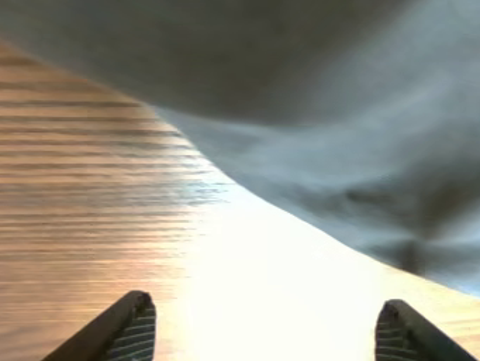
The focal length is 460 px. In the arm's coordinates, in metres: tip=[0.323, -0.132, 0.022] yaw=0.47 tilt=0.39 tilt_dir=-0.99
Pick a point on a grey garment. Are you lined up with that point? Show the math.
Grey garment: pixel (431, 61)
Spot straight below the gripper: (260, 196)
Error right in the picture ≈ 0.030 m
Error up in the picture ≈ 0.045 m
Picture right, in the arm's axes = (cos(yaw), sin(yaw)) = (cos(0.47), sin(0.47)) = (0.892, 0.453)
Picture up, in the arm's axes = (-sin(yaw), cos(yaw)) = (-0.453, 0.892)
Move = error right × picture right + error up × picture up = 0.030 × (0.892, 0.453) + 0.045 × (-0.453, 0.892) = (0.006, 0.054) m
Target = tip + move = (0.323, -0.132) + (0.006, 0.054) = (0.329, -0.078) m
Length of the move = √(0.006² + 0.054²) = 0.054 m
Lined up (within 0.02 m)? 0.054 ≥ 0.02, so no
